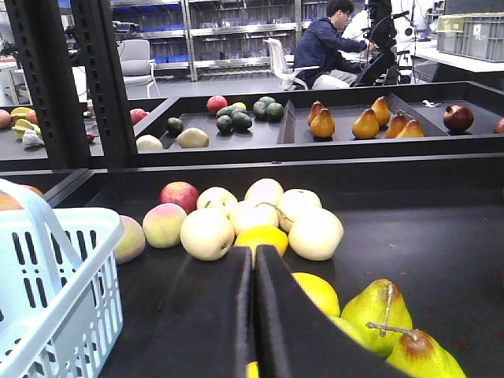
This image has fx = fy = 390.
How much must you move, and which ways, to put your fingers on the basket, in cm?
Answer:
16.0 cm left, 13.3 cm down, 17.0 cm forward.
